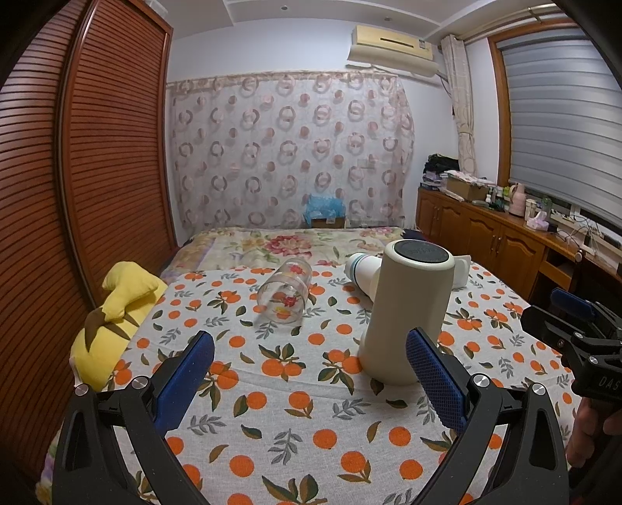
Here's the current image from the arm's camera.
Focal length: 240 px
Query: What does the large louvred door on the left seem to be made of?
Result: Reddish-brown wood
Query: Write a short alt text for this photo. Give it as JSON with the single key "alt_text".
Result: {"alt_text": "A gripper with two open fingers faces several containers on a patterned cloth in a bedroom."}
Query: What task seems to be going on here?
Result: A gripper with open jaws seems to be approaching a tall cream container, perhaps to pick it up.
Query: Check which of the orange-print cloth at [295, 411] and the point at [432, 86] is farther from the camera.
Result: point at [432, 86]
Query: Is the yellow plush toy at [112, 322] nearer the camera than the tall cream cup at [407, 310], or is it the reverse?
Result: tall cream cup
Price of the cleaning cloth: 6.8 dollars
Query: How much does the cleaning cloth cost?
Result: The cleaning cloth costs 6.8 dollars.
